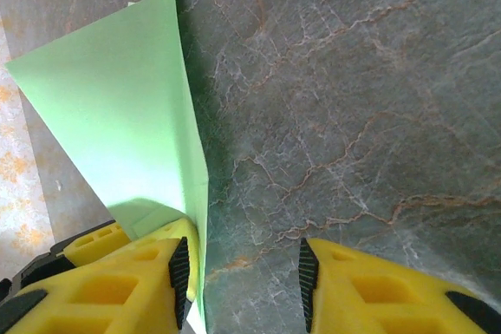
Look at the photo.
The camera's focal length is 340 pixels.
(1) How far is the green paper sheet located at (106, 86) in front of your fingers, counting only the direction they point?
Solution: Approximately 10.0 centimetres
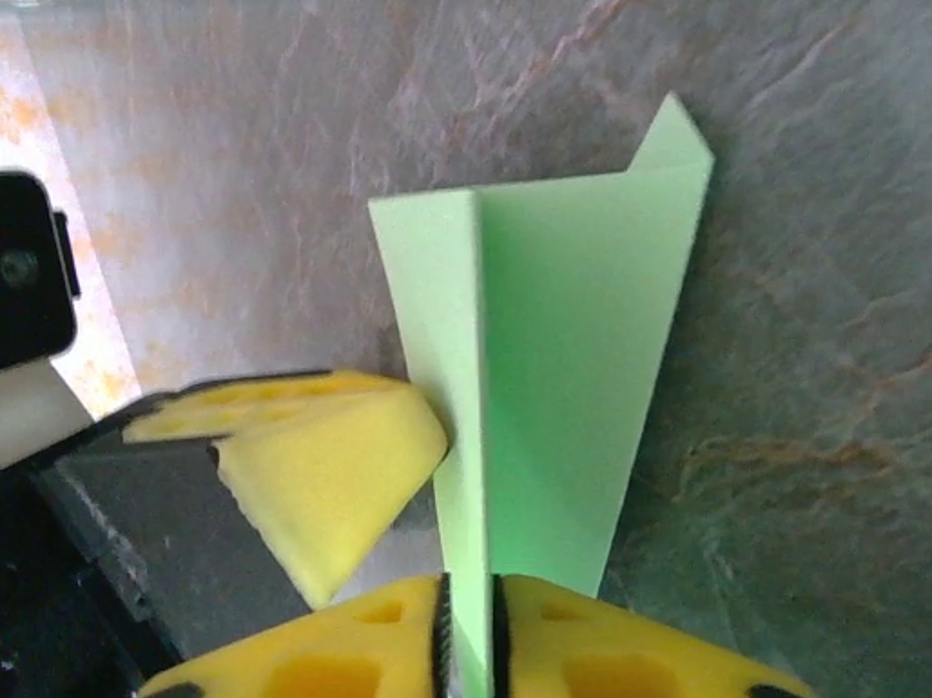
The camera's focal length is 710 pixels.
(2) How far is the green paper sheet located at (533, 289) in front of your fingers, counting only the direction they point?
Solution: Approximately 2.3 centimetres
